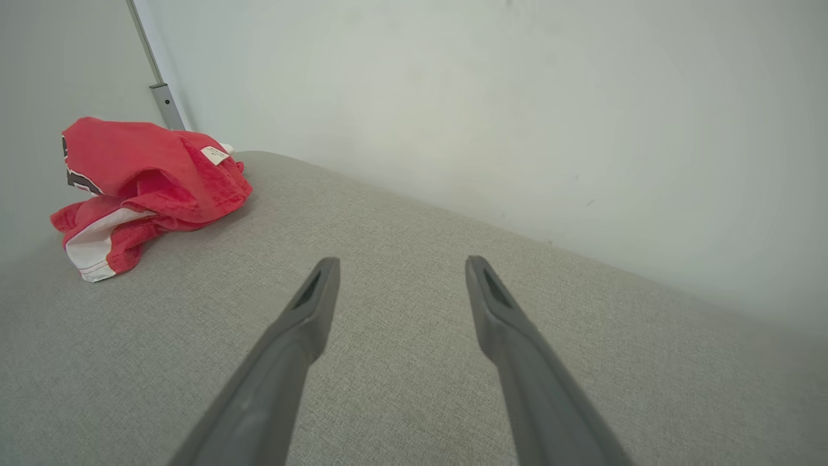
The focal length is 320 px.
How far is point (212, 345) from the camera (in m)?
0.25
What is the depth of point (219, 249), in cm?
33.6
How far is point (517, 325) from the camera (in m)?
0.08
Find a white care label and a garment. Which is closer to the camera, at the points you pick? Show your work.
White care label: at (214, 154), depth ≈ 36.7 cm
Garment: at (162, 178), depth ≈ 30.0 cm
Comparison: 30.0 < 36.7
Closer to the camera: garment
